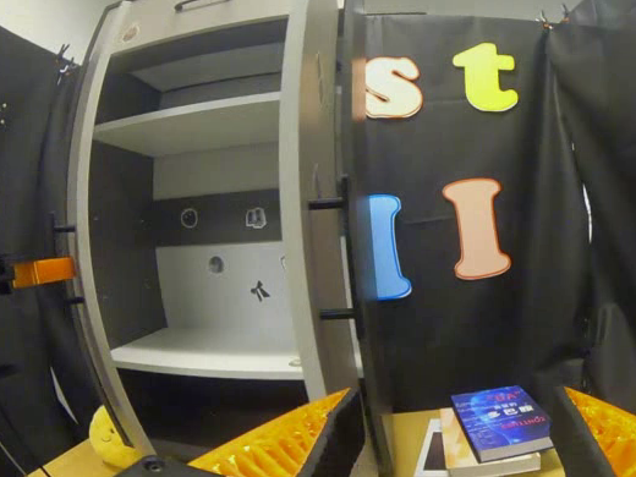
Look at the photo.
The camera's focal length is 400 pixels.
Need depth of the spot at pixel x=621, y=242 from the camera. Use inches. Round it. Approx. 14 in
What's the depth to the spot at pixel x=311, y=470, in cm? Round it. Approx. 9 cm
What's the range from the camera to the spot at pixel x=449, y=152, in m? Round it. Approx. 0.52 m
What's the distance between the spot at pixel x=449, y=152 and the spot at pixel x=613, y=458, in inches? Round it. Approx. 20 in
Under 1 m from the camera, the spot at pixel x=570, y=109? Yes
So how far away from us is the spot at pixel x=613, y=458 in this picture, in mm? Approx. 66 mm
